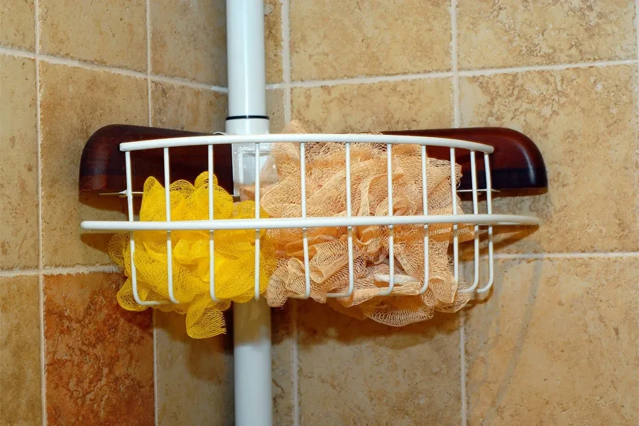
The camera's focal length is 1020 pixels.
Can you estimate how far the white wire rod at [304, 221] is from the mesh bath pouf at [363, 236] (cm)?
Measured point to point, the mesh bath pouf at [363, 236] and the white wire rod at [304, 221] are 5.8 cm apart.
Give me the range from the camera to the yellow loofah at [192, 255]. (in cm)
The yellow loofah at [192, 255] sits 63.6 cm from the camera.
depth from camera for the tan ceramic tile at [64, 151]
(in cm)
The distance between the lens and the tan ceramic tile at [64, 151] is 68.8 cm.
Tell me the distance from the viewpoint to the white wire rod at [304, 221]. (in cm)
Relative to the camera, the white wire rod at [304, 221] sits at a depth of 60.2 cm.
